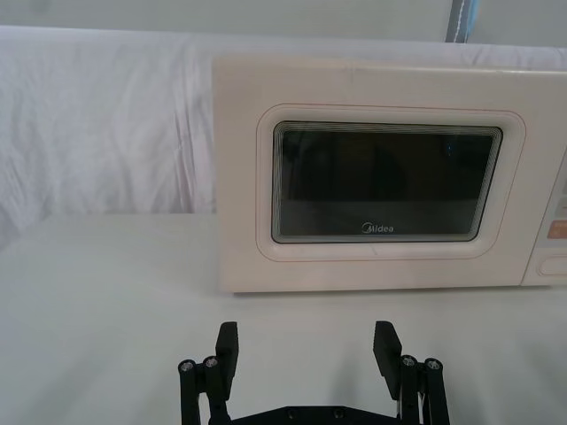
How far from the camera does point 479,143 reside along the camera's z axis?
348mm

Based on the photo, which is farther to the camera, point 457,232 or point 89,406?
point 457,232

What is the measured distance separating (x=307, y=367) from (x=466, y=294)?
0.738 feet

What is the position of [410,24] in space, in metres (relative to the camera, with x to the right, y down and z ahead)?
(0.303, -0.460, 0.847)

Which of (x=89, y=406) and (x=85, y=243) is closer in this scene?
(x=89, y=406)

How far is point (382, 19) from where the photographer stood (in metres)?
0.841

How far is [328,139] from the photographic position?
0.331 m

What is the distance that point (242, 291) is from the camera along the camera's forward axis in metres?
0.387

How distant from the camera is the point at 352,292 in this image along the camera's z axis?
1.366 ft

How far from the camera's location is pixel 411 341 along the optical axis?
348 millimetres

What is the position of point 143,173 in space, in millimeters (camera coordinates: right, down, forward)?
(-270, -74, 664)

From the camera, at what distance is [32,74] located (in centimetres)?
59.1

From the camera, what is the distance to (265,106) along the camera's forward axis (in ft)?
1.013

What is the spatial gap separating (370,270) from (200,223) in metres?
0.316

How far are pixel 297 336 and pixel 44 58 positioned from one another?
61.3cm

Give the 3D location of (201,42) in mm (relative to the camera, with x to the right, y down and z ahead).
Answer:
(-146, -295, 604)

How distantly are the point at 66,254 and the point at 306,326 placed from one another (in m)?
0.358

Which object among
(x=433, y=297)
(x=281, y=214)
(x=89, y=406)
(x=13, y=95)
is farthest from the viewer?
(x=13, y=95)

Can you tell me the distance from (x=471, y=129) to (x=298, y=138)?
17.0 centimetres

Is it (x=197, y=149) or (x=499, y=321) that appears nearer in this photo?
(x=499, y=321)

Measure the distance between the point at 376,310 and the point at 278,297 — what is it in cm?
11.2

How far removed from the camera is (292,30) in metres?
0.837

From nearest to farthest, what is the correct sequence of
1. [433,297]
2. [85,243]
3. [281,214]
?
1. [281,214]
2. [433,297]
3. [85,243]
